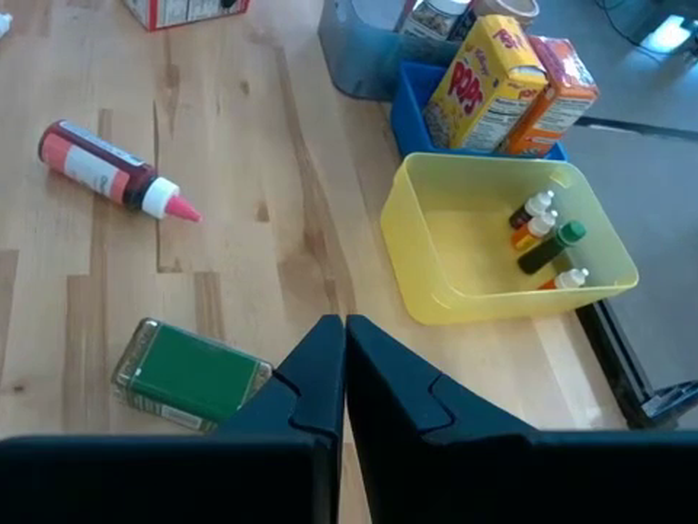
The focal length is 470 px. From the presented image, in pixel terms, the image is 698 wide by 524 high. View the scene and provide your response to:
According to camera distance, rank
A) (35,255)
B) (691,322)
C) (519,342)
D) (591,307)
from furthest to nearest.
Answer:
(691,322)
(591,307)
(519,342)
(35,255)

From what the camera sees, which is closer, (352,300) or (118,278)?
(118,278)

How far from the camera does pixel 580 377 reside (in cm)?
40.7

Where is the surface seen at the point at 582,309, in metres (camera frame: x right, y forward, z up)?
(0.207, 0.441, -0.042)

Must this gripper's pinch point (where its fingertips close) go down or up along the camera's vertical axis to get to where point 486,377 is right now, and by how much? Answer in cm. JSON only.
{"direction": "down", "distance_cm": 7.0}

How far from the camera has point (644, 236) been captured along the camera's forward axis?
1758 mm

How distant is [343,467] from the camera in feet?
0.989

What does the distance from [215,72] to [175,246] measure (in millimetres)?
199

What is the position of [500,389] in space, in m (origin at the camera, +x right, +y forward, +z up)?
(0.115, 0.373, -0.097)

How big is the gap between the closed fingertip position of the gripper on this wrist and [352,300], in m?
0.257

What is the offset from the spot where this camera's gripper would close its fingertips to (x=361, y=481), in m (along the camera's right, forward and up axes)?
(0.006, 0.192, -0.120)

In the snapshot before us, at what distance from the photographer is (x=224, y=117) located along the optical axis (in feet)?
1.362

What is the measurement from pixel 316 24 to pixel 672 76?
263.5 centimetres

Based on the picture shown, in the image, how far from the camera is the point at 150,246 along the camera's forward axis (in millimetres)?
328

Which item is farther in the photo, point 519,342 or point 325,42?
point 325,42

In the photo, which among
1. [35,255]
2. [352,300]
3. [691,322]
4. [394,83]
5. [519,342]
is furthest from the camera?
[691,322]

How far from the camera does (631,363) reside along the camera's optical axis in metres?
0.414

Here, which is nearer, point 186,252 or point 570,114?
point 186,252

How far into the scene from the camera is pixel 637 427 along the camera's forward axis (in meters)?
0.391

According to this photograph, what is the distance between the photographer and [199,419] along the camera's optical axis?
0.252 m

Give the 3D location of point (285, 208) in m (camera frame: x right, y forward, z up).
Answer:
(-0.053, 0.388, 0.044)

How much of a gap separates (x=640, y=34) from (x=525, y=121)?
8.901 feet

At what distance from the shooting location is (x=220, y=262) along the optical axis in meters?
0.343

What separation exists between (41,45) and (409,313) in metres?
0.385

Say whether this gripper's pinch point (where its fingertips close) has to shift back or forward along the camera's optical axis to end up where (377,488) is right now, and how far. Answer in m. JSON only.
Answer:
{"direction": "back", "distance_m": 0.029}

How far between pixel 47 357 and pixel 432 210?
0.325 metres

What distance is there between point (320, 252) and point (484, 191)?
0.546ft
